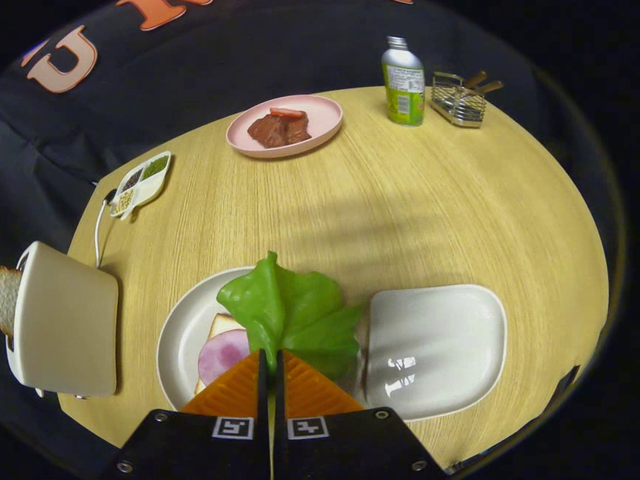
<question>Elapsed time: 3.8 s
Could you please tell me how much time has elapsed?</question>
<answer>3.8 s</answer>
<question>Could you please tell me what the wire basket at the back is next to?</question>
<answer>The wire basket is next to a green and silver bottle.</answer>
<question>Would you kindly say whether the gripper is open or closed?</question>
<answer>The gripper is closed, with its jaws nearly together.</answer>
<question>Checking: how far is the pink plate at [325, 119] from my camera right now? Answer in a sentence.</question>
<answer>By my estimate, the pink plate at [325, 119] is 38.0 cm from the camera.</answer>
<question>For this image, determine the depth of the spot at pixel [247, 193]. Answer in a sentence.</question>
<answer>Looking through the camera, the spot at pixel [247, 193] is about 32.1 cm away.</answer>
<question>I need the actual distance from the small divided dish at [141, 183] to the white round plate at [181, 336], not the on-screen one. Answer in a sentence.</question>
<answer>From the small divided dish at [141, 183] to the white round plate at [181, 336] it is 38.8 cm.</answer>
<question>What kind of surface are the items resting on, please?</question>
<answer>A light wooden tabletop</answer>
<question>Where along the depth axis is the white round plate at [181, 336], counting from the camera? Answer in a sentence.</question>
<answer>The white round plate at [181, 336] is at a depth of 20.4 cm.</answer>
